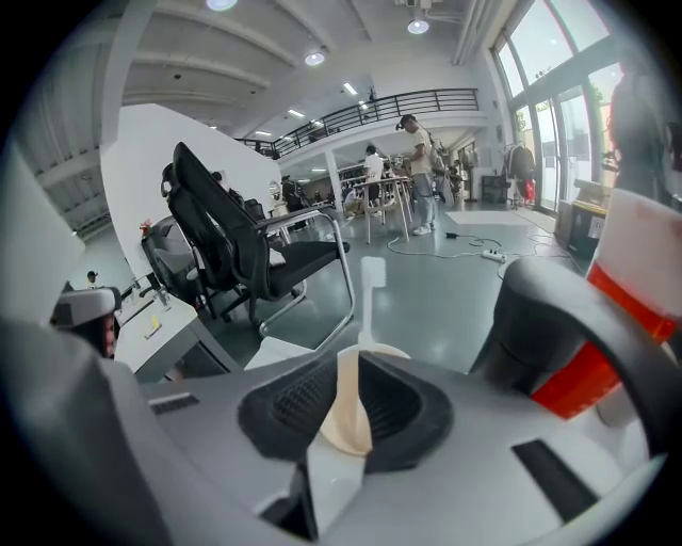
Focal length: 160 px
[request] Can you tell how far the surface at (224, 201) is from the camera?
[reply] The camera is 39.9 cm from the surface at (224, 201).
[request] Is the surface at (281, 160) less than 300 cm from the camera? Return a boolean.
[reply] False
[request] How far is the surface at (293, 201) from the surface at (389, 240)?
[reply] It's about 285.9 cm.
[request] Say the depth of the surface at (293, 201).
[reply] The surface at (293, 201) sits about 370.6 cm away.
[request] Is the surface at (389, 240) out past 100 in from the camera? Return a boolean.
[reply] False
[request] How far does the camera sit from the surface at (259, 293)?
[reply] I'd say 55.1 cm.
